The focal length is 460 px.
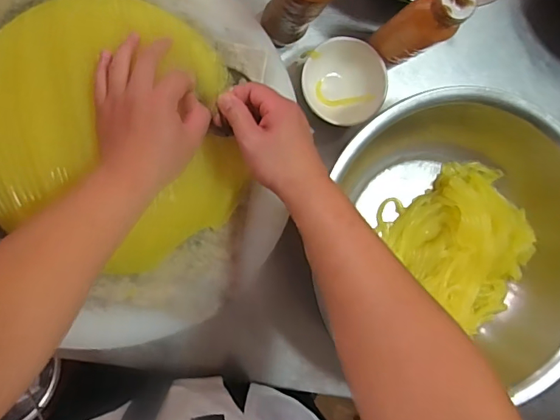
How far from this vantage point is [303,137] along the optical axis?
43.9 cm

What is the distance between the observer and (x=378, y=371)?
0.35m

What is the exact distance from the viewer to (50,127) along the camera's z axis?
18.17 inches

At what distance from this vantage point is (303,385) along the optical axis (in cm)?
64.6

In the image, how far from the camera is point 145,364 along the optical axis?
2.047ft

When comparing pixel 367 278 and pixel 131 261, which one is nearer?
pixel 367 278

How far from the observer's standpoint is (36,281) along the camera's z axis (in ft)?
1.08

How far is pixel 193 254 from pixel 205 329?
0.15m

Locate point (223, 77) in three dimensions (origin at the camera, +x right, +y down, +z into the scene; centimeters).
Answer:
(-6.5, -15.2, 51.4)

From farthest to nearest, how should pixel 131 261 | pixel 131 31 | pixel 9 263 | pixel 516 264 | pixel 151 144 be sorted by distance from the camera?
pixel 516 264
pixel 131 261
pixel 131 31
pixel 151 144
pixel 9 263

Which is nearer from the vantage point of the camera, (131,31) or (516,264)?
(131,31)

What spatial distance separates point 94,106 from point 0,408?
0.28 m

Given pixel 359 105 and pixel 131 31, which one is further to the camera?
pixel 359 105

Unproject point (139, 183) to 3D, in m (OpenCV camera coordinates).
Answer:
(-0.133, -0.025, 0.431)

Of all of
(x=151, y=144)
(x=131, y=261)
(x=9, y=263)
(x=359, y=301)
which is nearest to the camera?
(x=9, y=263)

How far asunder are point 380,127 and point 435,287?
9.99 inches

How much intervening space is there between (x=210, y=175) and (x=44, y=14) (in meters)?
0.24

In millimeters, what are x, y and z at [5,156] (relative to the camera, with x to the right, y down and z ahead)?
(-279, -55, 456)

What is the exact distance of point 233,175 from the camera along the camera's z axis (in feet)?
1.76

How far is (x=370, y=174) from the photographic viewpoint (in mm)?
647

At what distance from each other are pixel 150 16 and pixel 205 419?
415mm

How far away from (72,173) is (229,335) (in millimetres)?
313

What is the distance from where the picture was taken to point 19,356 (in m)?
0.32
